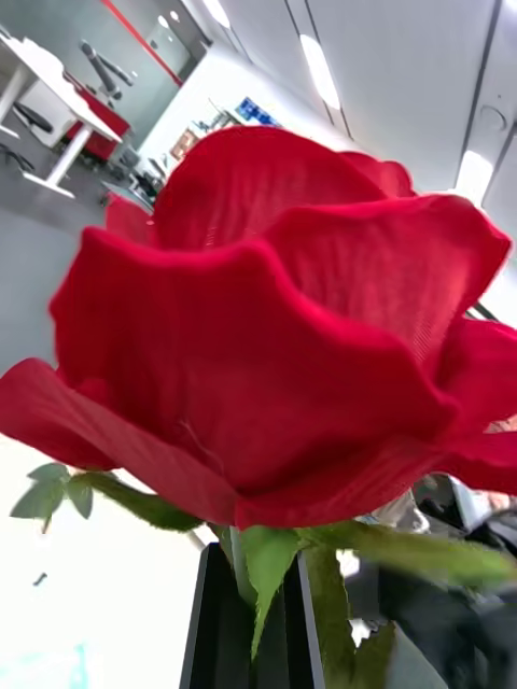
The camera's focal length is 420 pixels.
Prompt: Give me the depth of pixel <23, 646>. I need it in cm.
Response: 38.1cm.

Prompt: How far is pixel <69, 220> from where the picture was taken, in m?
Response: 3.992m.

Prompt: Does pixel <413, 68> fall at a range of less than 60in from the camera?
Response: No.

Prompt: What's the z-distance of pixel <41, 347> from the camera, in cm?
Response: 219.2cm.

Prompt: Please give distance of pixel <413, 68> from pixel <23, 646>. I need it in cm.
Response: 436.5cm.

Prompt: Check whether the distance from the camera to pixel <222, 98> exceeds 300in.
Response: No.

